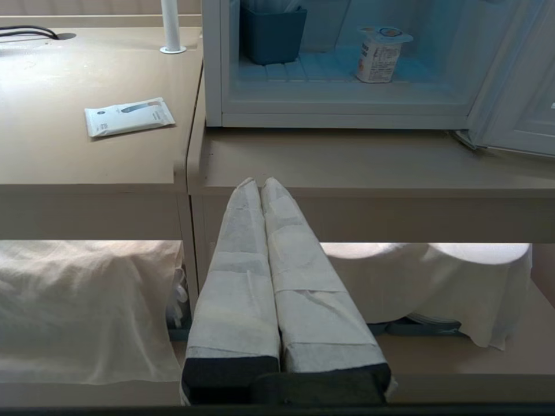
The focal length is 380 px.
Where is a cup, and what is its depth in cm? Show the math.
Pixel: (380, 52)
Edge pixels: (383, 82), (385, 27)
Size in the image = sqrt((385 - 383)^2 + (82 - 27)^2) = 55 px
True size ≈ 7.3 cm
Depth = focal length * true size / size in the image = 380 * 7.3 / 55 = 50.4 cm
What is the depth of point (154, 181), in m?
0.45
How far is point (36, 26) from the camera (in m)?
0.95
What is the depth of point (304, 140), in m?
0.52
